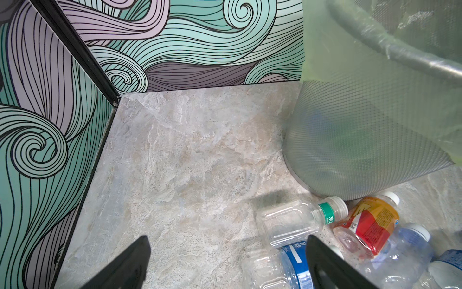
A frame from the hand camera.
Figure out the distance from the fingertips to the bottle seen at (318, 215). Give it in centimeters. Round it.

around 25 centimeters

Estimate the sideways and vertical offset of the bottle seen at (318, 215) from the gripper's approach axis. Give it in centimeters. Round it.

right: 16 centimeters, down: 14 centimeters

